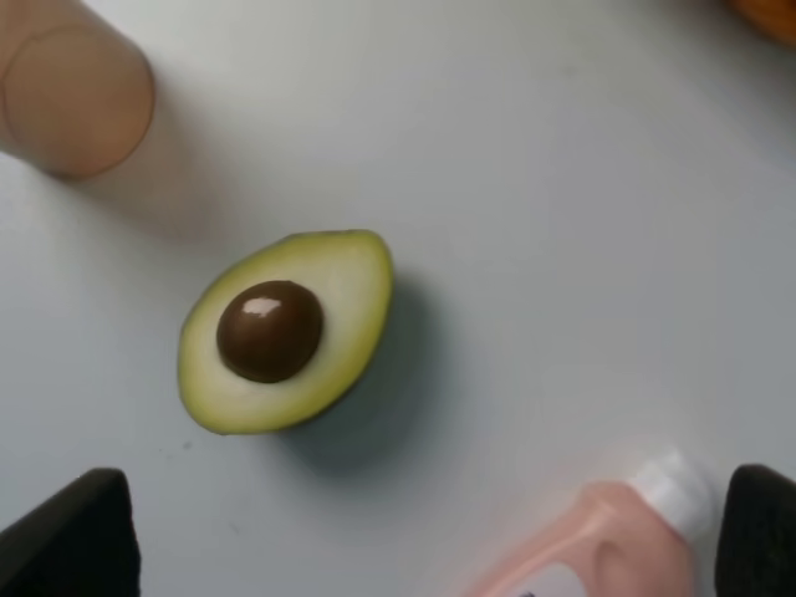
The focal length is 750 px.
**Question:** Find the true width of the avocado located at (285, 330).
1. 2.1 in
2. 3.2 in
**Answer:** 2. 3.2 in

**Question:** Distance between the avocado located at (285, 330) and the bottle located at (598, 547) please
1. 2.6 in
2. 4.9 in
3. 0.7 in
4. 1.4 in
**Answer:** 2. 4.9 in

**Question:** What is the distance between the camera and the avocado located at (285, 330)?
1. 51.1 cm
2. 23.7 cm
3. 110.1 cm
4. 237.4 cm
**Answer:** 2. 23.7 cm

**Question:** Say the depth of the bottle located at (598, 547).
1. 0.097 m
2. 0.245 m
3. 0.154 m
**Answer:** 2. 0.245 m

